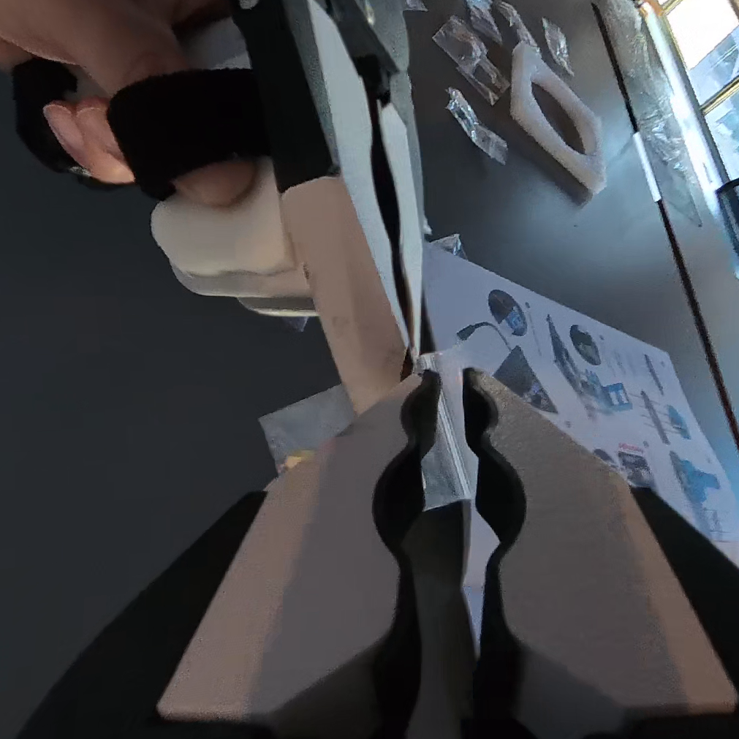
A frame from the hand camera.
Q1. Which has the lower depth value, pixel (x=202, y=617) or pixel (x=548, y=100)?
A1. Pixel (x=202, y=617).

Q2. What depth does the camera see pixel (x=597, y=385) at?
A2. Roughly 401 millimetres.

Q3. Checking: how far is pixel (x=500, y=16) from my camera right now?
A3. Roughly 611 millimetres.

Q4. Depth reading at pixel (x=215, y=439)?
A4. Roughly 232 millimetres.

